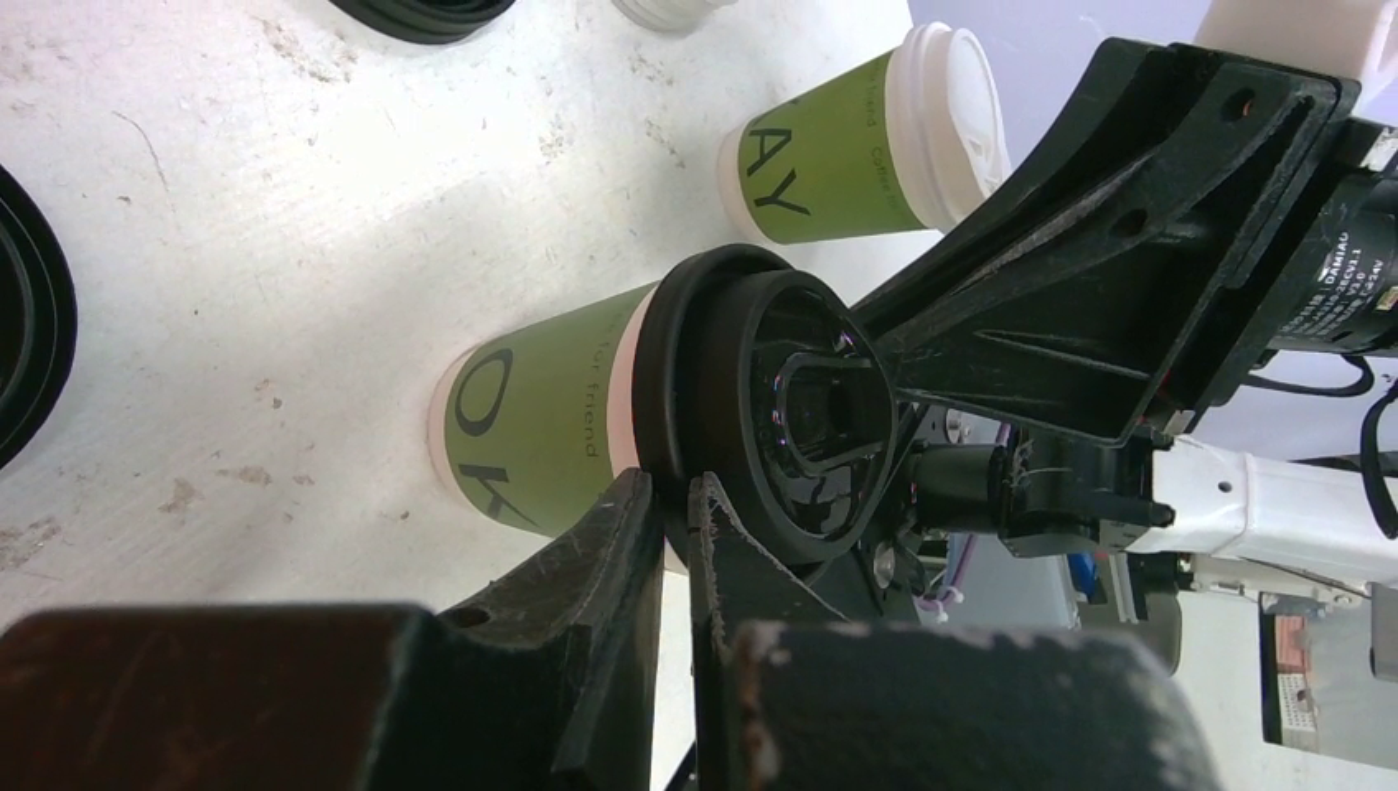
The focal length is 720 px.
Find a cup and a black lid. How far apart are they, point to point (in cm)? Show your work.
Cup: at (876, 157), depth ≈ 29.7 cm
Black lid: at (37, 280), depth ≈ 14.2 cm
Difference across the image ≈ 22.2 cm
Depth difference = 29.7 − 14.2 = 15.5 cm
Straight-line distance = √(difference across the image² + depth difference²) = √(22.2² + 15.5²) = 27.1 cm
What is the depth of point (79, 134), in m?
0.17
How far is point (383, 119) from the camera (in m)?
0.22
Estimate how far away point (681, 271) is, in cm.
16.4
